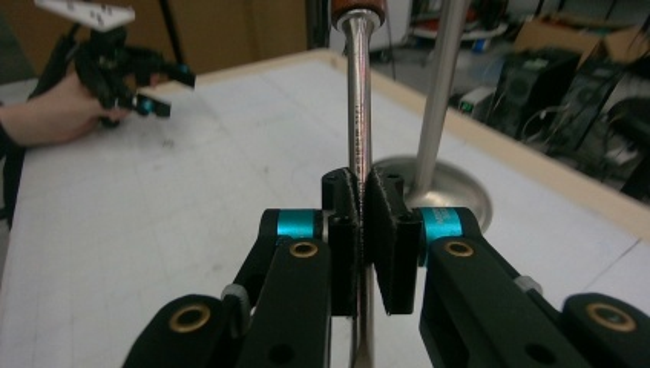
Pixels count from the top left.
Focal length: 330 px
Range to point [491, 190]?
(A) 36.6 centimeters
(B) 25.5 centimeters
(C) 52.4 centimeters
A
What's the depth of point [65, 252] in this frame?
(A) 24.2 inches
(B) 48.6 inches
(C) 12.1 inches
C
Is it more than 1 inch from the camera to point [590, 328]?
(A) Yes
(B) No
A
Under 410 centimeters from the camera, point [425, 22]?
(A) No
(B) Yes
B
